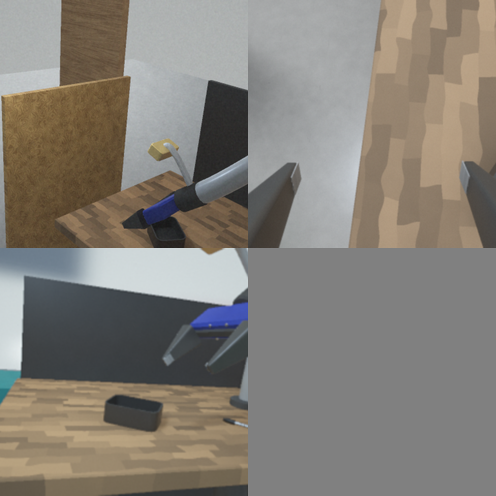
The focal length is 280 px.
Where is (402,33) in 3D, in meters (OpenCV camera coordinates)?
(0.041, -0.120, 0.368)

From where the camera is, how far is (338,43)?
1341mm

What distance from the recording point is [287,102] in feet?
4.14

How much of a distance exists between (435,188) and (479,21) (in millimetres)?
227

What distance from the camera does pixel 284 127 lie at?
4.001 feet

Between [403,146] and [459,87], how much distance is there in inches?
3.99

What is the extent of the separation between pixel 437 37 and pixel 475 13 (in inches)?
2.47

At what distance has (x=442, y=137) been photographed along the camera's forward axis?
12.35 inches

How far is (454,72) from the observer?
0.34m

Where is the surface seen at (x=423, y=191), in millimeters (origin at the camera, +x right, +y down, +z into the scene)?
(55, 72, 296)

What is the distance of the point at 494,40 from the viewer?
0.35 m

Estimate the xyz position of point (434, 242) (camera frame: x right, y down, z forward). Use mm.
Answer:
(64, 120, 278)

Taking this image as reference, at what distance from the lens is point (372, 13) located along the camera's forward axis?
1381mm

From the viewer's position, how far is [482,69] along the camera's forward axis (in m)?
0.34

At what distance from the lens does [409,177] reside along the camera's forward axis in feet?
0.99
